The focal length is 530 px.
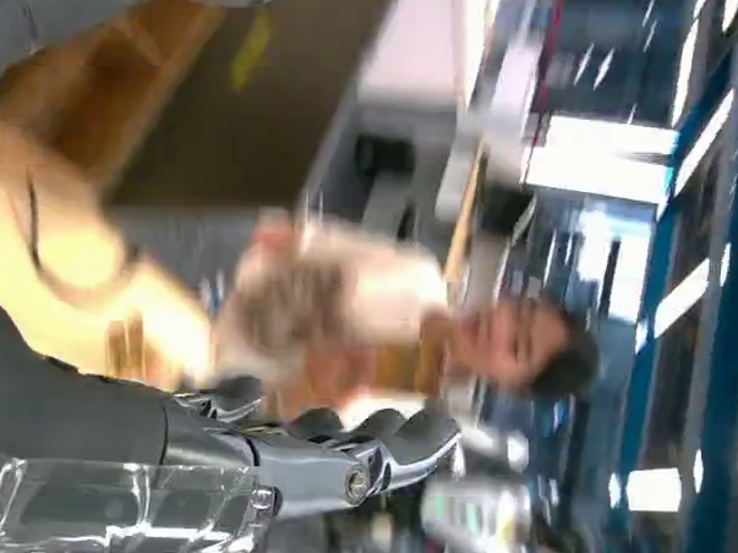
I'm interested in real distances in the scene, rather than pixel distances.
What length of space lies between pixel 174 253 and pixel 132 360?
132 millimetres

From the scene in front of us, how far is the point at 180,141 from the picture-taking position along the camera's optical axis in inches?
17.94

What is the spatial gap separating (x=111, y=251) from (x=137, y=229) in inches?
1.49

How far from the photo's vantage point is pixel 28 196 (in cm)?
40.7

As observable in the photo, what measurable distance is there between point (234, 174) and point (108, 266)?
21.4 centimetres

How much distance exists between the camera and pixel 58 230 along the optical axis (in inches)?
17.43

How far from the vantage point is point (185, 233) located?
60.8 centimetres

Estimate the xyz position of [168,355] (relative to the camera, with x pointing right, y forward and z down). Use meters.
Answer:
(-0.257, 0.657, 0.101)

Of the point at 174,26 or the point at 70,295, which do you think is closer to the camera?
the point at 174,26

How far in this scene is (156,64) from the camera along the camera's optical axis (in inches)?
13.43

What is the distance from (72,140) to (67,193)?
0.141 m

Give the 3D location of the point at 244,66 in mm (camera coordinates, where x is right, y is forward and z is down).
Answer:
(-110, 457, -184)

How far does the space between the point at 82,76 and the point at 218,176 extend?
113 mm

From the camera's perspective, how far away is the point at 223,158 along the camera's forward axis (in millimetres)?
410

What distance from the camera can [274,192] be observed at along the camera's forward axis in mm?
360

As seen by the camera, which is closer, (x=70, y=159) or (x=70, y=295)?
(x=70, y=159)

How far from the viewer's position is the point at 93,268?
19.61 inches

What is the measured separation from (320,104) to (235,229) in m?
0.352

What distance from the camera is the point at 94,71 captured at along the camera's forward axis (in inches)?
13.71

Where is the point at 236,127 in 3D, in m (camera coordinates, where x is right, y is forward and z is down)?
(-0.107, 0.421, -0.120)
